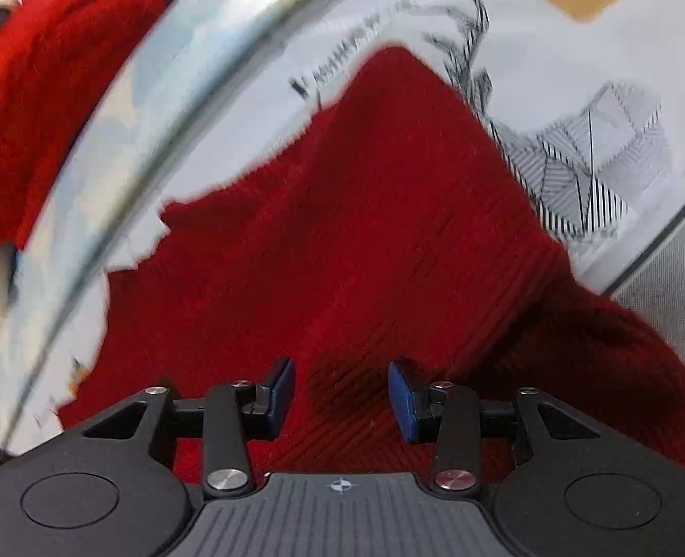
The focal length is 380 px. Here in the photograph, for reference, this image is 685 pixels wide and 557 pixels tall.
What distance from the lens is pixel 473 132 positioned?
0.146m

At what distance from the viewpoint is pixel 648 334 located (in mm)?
110

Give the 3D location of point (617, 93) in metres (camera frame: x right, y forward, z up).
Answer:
(0.158, 0.162, 0.106)

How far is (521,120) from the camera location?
0.624 feet

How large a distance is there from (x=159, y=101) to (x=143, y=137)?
0.154 ft

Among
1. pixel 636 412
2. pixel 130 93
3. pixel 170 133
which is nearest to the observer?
pixel 636 412

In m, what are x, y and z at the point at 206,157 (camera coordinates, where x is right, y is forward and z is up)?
(-0.122, 0.321, 0.109)

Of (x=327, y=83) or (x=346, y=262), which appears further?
(x=327, y=83)

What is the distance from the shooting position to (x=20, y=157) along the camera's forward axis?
448 mm

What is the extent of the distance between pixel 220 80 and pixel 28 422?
62.4 centimetres

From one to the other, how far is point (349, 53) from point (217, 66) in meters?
0.152

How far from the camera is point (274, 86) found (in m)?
0.297

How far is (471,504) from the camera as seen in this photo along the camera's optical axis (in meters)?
0.051

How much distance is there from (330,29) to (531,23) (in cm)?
16.6

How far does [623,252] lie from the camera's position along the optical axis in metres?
0.153

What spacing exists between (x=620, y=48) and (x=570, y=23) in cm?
3.9

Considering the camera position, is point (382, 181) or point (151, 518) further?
point (382, 181)

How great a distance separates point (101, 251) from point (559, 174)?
0.456 meters

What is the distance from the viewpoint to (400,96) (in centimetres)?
16.7

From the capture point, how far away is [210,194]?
260mm

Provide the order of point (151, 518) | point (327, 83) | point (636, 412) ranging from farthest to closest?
1. point (327, 83)
2. point (636, 412)
3. point (151, 518)

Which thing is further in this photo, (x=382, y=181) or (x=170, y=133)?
(x=170, y=133)

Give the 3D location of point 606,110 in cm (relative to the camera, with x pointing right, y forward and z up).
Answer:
(14.8, 16.5, 9.4)
